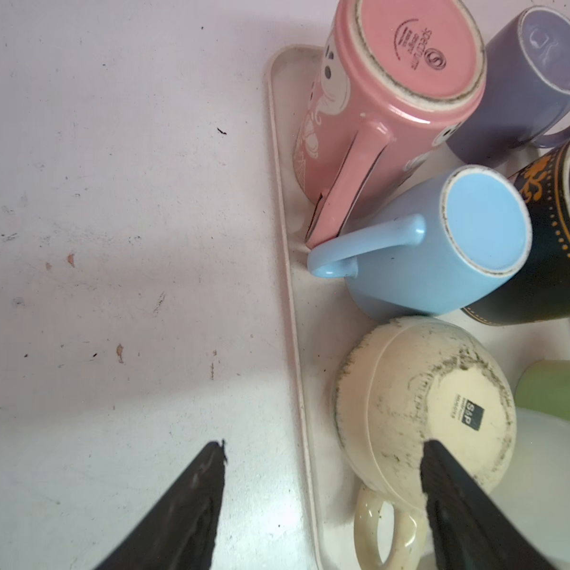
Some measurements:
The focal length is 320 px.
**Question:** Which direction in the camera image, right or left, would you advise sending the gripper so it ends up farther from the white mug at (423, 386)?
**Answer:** left

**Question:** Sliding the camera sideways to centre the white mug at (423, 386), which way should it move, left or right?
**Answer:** right

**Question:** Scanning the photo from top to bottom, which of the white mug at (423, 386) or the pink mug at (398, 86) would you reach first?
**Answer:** the pink mug

